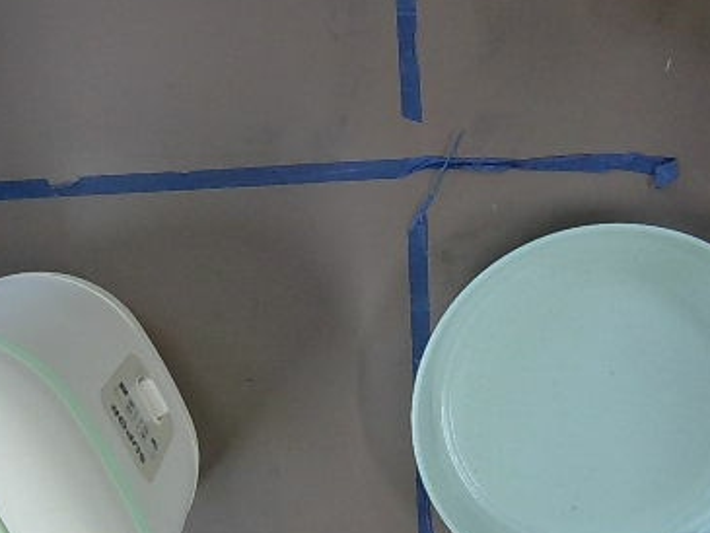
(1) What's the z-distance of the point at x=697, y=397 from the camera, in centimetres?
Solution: 47.9 centimetres
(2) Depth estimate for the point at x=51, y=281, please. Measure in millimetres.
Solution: 435 millimetres
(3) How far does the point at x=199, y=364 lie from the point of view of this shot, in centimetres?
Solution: 48.5 centimetres
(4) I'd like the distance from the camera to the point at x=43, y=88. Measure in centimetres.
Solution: 45.5 centimetres
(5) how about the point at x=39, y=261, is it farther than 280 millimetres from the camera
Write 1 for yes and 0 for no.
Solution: 1
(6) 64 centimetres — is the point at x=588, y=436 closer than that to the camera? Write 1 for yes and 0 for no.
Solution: 1
